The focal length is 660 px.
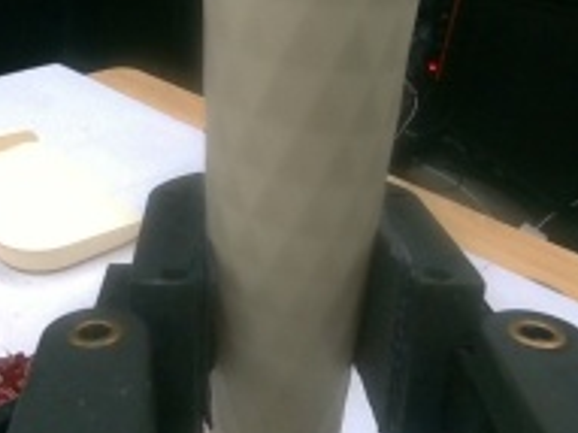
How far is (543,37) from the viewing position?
5.851ft

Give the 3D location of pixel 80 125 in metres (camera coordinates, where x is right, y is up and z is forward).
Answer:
(-0.191, 0.083, 0.583)

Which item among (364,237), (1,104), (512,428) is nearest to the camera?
(512,428)

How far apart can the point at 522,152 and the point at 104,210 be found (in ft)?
5.448

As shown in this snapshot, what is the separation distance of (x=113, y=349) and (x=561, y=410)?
4.4cm

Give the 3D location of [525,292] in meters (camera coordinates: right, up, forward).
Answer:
(0.151, -0.049, 0.442)

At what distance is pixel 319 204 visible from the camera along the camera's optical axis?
0.257 ft

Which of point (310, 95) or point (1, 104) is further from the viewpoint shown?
point (1, 104)

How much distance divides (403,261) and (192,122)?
1.933 feet

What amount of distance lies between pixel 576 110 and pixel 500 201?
0.322m

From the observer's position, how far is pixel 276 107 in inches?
2.86

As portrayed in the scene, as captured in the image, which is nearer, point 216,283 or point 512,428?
point 512,428

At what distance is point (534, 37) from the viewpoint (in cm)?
180.4

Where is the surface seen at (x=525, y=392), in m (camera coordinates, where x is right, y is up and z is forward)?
(0.022, -0.017, 0.064)

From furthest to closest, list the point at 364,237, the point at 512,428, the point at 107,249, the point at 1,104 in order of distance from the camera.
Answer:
1. the point at 1,104
2. the point at 107,249
3. the point at 364,237
4. the point at 512,428

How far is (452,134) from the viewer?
6.899 ft

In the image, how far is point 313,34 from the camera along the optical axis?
0.224 ft

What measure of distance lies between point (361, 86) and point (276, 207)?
0.056 feet

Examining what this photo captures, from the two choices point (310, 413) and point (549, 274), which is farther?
point (549, 274)

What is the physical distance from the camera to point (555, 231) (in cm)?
177.9

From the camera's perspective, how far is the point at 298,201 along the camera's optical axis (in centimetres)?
7.8

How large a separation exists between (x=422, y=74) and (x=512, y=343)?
80.51 inches

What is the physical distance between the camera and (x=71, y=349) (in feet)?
0.222
